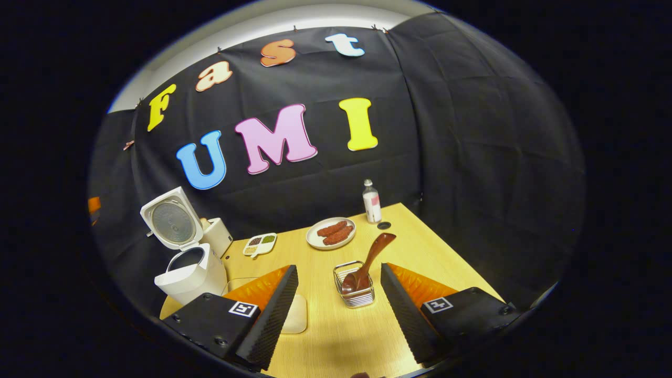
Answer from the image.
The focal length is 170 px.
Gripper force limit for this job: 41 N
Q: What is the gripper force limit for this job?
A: 41 N
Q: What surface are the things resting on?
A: A light wooden table
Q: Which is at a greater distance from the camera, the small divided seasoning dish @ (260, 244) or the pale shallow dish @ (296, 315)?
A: the small divided seasoning dish
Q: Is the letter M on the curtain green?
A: No, it's pinkish purple.
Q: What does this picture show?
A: A gripper's two jaws reach over a table holding a plate of brown sausage-like food, a bottle, a white appliance with its lid open, and a brown spoon in a small wire basket, with colourful letters on a black curtain behind.
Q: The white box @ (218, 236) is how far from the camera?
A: 0.642 metres
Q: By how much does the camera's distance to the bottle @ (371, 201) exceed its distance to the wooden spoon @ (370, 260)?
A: 0.319 metres
